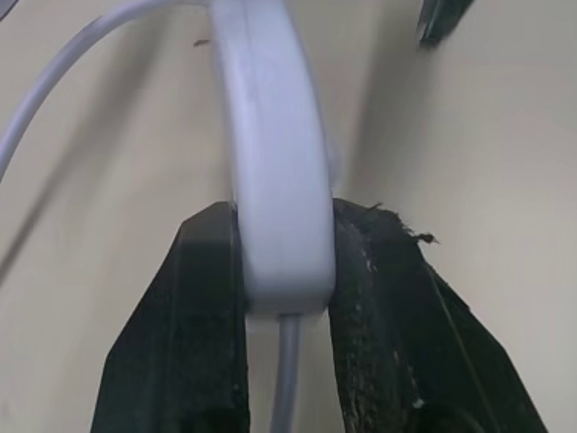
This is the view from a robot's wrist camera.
point (91, 102) range from camera = 0.18 m
measured depth of point (381, 160) = 0.16 m
straight-line distance point (34, 244) to point (187, 361) = 0.11 m
